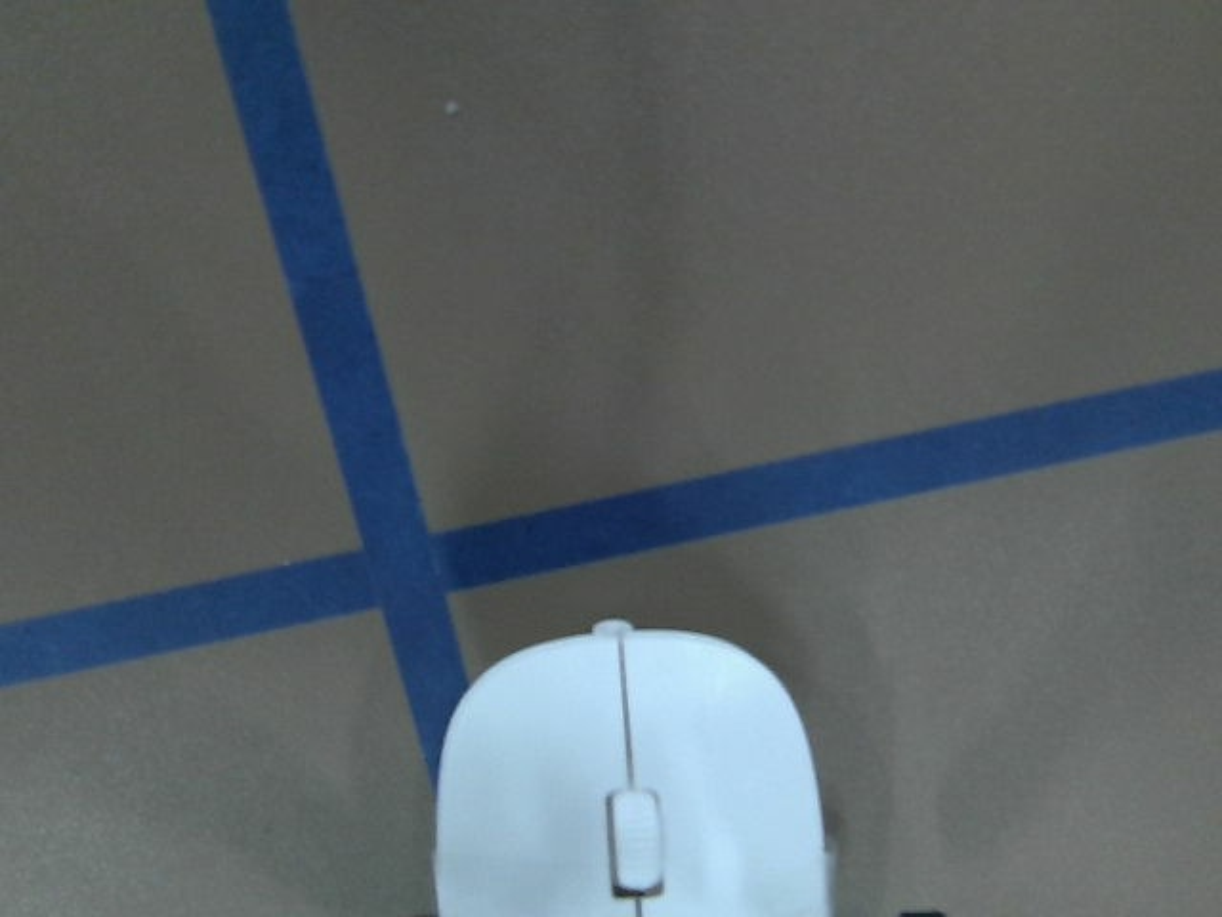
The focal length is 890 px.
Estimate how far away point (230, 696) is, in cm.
14.1
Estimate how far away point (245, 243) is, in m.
0.124
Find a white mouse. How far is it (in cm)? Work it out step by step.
Location: (631, 768)
Endpoints: (442, 768), (812, 768)
Apparent span = 812 - 442 = 370 px
Real span ~ 5.0 cm
Depth = focal length * real span / apparent span = 890 * 5.0 / 370 = 12.0 cm
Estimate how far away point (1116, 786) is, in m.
0.157
